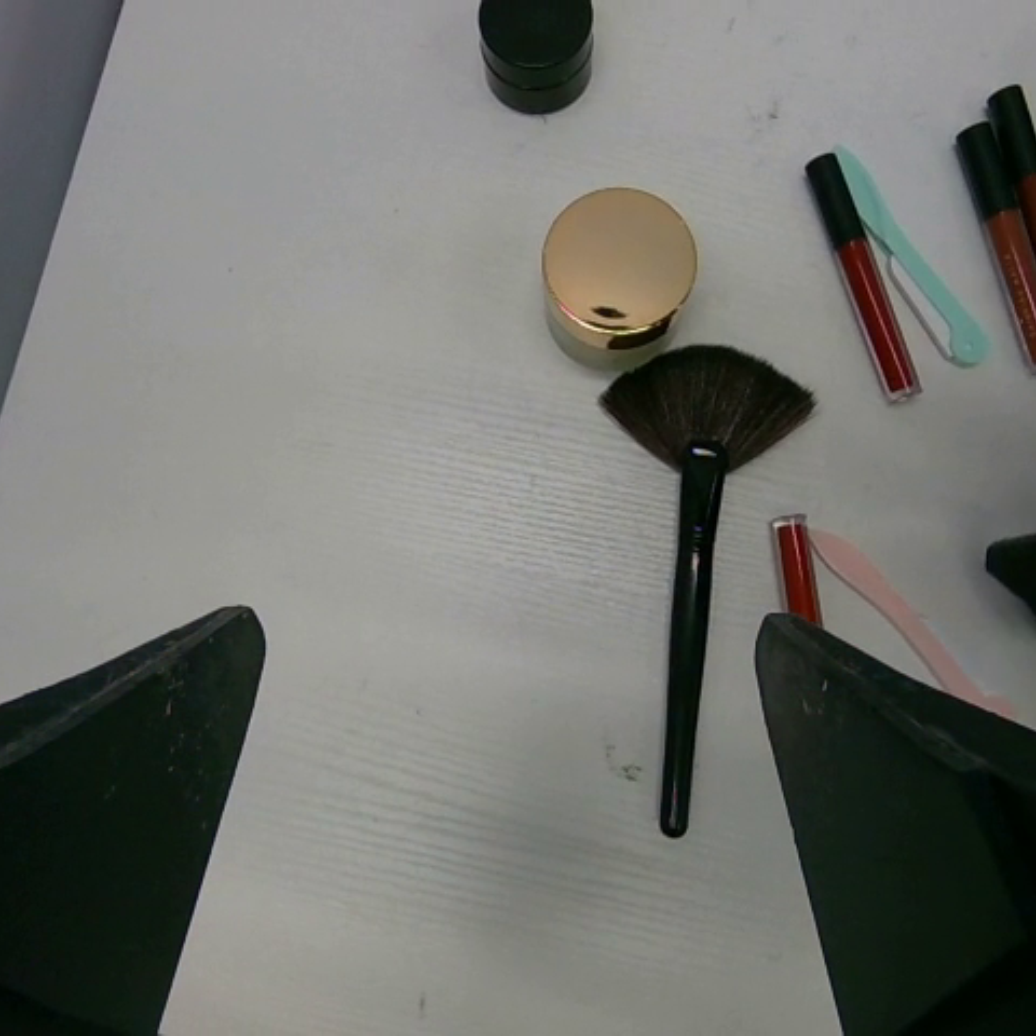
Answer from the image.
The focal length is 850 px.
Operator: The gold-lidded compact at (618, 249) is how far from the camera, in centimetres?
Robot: ~29.6cm
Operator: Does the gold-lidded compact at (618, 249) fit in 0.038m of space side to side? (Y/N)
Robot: N
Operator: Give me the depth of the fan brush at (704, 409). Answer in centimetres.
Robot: ~32.6cm
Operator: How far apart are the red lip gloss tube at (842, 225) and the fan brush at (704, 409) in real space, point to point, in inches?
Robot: ~3.7in
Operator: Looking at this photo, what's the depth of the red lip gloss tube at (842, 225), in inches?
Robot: ~13.0in
